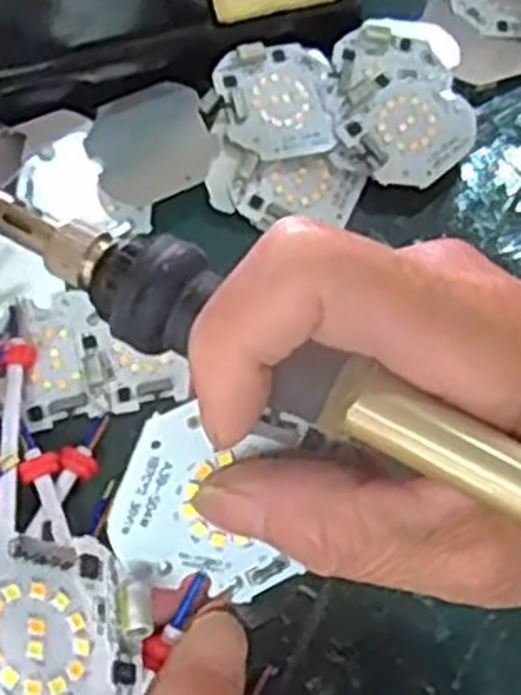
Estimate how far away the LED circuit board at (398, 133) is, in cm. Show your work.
Endpoints: (337, 131), (477, 131)
Real span ≈ 5.4 cm
Span in the image = 477 - 337 = 140 px
Focal length ≈ 980 px
Depth = focal length × real span / span in the image = 980 × 5.4 / 140 = 37.8 cm
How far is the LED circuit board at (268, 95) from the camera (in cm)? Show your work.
Endpoints: (212, 92), (335, 92)
Real span ≈ 4.7 cm
Span in the image = 335 - 212 = 123 px
Depth = focal length × real span / span in the image = 980 × 4.7 / 123 = 37.4 cm
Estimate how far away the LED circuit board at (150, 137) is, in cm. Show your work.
Endpoints: (98, 184), (215, 138)
Real span ≈ 4.8 cm
Span in the image = √((215 - 98)² + (184 - 138)²) = 126 px
Depth = focal length × real span / span in the image = 980 × 4.8 / 126 = 37.3 cm
